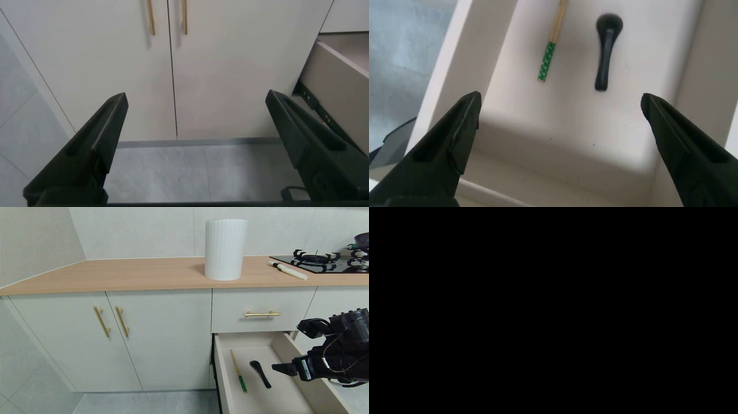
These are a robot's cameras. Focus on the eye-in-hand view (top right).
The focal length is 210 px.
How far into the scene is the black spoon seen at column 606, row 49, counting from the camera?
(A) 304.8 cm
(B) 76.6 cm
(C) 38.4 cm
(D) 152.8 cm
(C)
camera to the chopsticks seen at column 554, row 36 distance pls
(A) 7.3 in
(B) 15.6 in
(B)
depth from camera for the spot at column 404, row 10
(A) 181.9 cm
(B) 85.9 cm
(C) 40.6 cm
(B)
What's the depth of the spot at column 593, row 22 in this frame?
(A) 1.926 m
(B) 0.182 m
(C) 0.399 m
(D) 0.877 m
(C)
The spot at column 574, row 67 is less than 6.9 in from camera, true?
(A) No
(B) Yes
(A)
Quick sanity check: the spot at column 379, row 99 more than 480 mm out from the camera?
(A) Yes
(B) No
(A)
